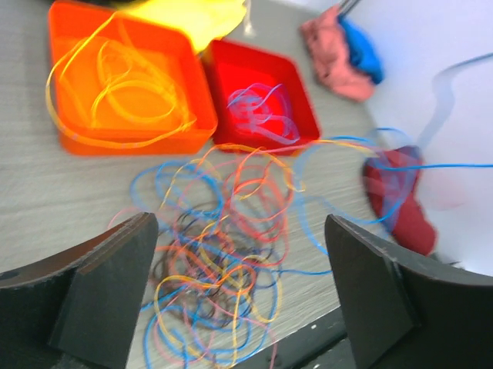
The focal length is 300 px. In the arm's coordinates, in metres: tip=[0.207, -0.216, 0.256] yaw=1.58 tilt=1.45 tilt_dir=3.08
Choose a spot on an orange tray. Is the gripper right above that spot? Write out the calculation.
Orange tray: pixel (163, 46)
Where the gripper would land: (130, 301)
Error right in the picture: about -0.030 m (measured parallel to the ground, though from here the point appears right of the landing spot)
Error up in the picture: about 0.367 m
Picture right, in the arm's axes = (cos(yaw), sin(yaw)) = (cos(1.58), sin(1.58)) = (-0.009, 1.000)
Picture up, in the arm's axes = (-sin(yaw), cos(yaw)) = (-1.000, -0.009)
Move = error right * picture right + error up * picture up = -0.030 * (-0.009, 1.000) + 0.367 * (-1.000, -0.009) = (-0.367, -0.033) m
Goal = tip + move = (0.207, -0.216) + (-0.367, -0.033) = (-0.160, -0.249) m
Length of the move = sqrt((-0.367)^2 + (-0.033)^2) = 0.368 m
Lined up (within 0.02 m)? 0.368 >= 0.02, so no
